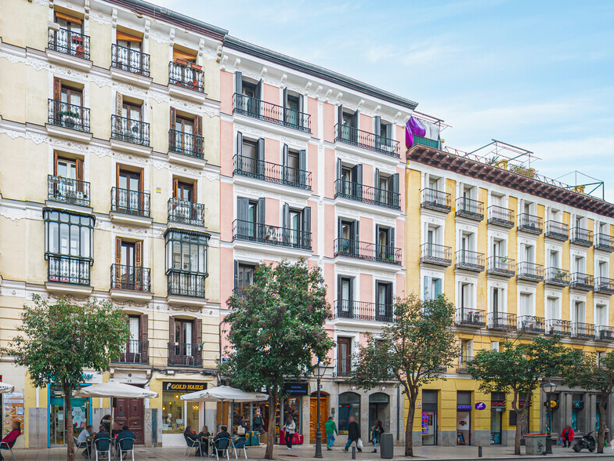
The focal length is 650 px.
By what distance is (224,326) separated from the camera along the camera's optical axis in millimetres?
31799

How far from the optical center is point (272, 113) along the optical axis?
35407 mm

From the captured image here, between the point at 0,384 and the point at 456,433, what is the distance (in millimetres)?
28003

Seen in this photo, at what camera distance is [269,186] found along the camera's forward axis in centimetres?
3434

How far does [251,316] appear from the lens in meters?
24.9

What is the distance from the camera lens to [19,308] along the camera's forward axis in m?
26.7

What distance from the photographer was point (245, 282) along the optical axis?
33.6 m

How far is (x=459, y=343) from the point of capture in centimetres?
4058

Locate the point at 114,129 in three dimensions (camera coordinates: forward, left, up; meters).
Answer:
(30.00, 8.92, 4.67)

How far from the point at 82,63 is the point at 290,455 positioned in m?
19.6

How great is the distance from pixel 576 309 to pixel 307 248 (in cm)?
2571

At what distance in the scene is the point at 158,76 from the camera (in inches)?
1246

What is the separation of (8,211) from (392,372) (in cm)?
1871

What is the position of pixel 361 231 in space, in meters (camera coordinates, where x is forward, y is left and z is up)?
(37.85, -3.16, -0.07)

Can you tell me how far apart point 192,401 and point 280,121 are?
15.5 metres

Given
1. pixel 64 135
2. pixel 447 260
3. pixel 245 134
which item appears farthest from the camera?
pixel 447 260

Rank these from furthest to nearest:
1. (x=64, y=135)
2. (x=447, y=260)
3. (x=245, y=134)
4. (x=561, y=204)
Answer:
(x=561, y=204) → (x=447, y=260) → (x=245, y=134) → (x=64, y=135)

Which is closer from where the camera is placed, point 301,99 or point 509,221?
point 301,99

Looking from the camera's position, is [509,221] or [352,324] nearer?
[352,324]

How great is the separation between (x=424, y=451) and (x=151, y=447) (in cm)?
1402

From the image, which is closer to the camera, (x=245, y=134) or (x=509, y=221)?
(x=245, y=134)

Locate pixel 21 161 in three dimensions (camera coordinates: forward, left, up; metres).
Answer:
(27.37, 12.12, 2.94)

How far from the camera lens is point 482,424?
1626 inches
